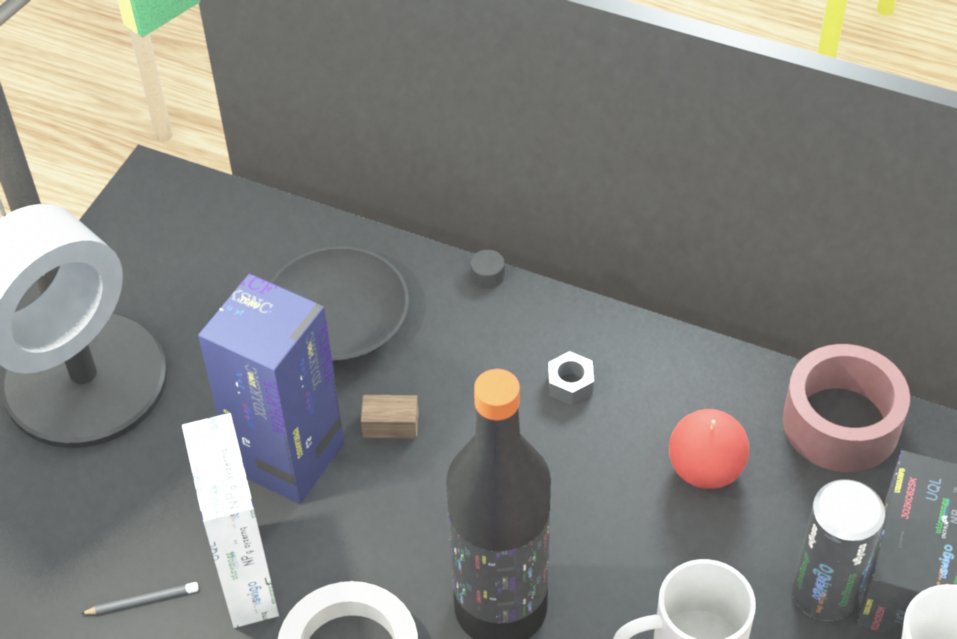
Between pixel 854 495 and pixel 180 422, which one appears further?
pixel 180 422

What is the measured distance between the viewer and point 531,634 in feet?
4.374

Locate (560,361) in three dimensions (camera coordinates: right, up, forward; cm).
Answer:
(7.3, -3.8, 148.2)

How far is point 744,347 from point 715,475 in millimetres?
173

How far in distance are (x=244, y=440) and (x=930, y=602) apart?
0.561 meters

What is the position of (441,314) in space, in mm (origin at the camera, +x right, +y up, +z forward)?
(-34, 4, 1543)

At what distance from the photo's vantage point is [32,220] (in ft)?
3.795

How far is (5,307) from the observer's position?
113.7 centimetres

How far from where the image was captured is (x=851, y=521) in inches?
48.92

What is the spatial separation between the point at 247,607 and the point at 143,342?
0.994 feet

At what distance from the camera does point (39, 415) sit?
1464 millimetres

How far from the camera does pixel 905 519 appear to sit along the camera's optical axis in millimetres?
1312

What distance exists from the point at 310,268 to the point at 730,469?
44.2 cm

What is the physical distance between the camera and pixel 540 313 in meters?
1.542

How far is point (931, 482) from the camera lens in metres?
1.332

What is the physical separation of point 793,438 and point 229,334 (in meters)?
0.496

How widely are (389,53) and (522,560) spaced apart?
63.6 centimetres

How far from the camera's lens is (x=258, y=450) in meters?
1.384

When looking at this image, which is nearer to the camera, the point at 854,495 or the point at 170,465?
the point at 854,495

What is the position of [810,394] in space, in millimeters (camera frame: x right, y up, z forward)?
(294, -67, 1476)

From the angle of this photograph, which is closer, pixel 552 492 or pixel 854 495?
pixel 854 495
